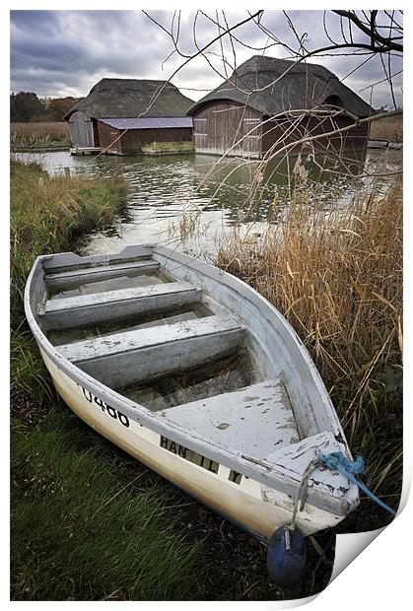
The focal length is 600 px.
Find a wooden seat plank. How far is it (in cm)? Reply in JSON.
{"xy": [155, 350], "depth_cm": 348.9}
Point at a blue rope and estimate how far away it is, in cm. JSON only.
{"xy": [350, 473], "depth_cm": 226.6}
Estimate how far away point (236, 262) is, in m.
4.30
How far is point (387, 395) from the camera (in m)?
3.02
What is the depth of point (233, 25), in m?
2.88
